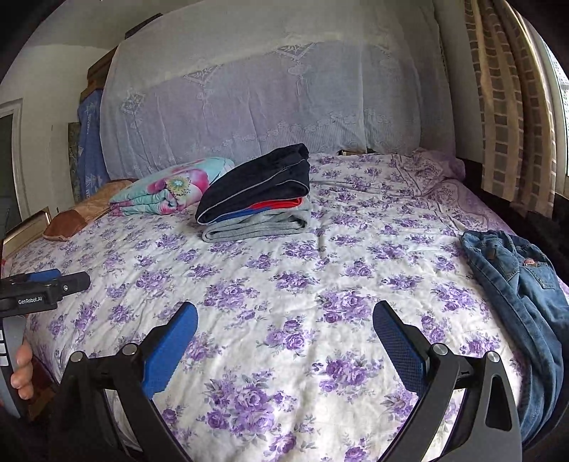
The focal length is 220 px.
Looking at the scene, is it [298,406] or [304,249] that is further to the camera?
[304,249]

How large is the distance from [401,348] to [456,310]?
0.216m

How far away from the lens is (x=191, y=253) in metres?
0.410

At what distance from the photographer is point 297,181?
42.4cm

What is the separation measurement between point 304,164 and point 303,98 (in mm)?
522

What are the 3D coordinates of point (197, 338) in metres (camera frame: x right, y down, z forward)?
(-0.099, 0.109, 0.215)

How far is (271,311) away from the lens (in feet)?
0.843

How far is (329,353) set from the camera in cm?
19.6

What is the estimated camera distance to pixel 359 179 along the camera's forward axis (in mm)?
715

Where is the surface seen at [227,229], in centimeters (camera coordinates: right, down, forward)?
(-12.5, -2.7, 46.0)

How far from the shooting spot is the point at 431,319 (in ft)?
0.678

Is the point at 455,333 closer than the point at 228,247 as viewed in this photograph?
Yes

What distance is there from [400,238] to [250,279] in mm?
306

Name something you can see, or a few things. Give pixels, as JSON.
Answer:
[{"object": "lace-draped headboard", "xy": [267, 92]}, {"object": "curtain", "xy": [512, 107]}]

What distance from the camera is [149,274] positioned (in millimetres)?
346

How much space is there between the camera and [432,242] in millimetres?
375

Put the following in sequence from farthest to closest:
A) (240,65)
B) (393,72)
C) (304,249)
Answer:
(240,65) → (393,72) → (304,249)

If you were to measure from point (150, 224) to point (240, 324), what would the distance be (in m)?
0.471
